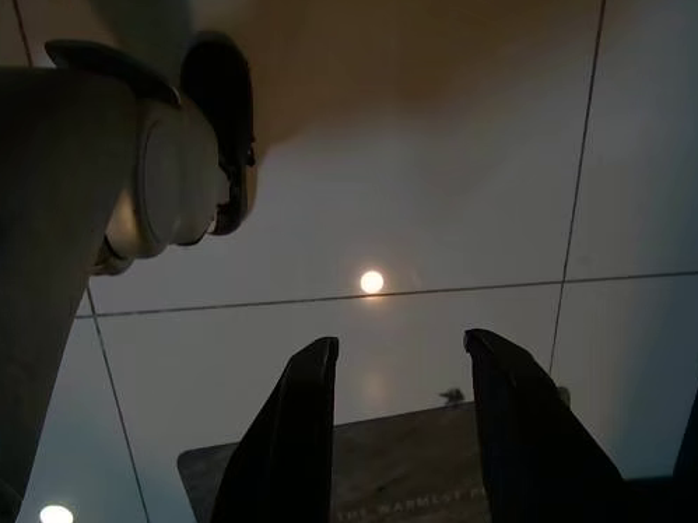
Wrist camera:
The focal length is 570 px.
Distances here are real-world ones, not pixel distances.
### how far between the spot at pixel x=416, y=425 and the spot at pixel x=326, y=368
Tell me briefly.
Just about 65.3 cm.

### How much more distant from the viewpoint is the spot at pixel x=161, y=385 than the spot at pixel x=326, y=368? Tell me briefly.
Around 57.0 cm, I think.

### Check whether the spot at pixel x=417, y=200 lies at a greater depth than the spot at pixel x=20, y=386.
Yes.

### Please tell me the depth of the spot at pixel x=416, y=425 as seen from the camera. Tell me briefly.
Its depth is about 71.0 cm.

